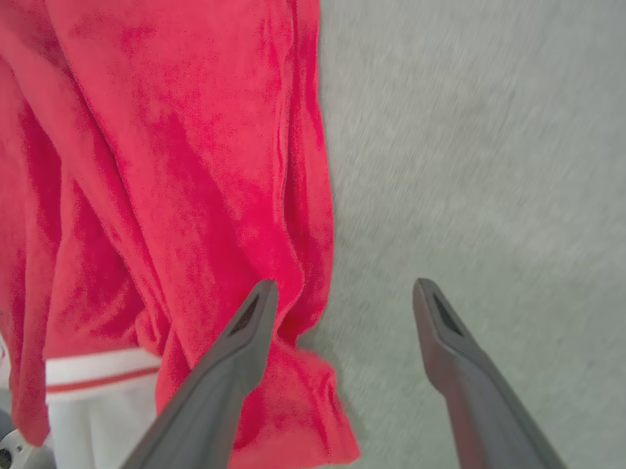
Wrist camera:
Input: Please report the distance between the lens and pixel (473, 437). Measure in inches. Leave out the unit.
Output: 2.4
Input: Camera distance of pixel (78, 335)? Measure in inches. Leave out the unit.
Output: 6.7
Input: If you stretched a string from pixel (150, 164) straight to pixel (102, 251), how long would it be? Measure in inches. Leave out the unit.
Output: 2.0
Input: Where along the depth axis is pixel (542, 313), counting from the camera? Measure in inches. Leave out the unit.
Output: 6.6
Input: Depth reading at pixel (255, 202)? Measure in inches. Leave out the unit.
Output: 6.9
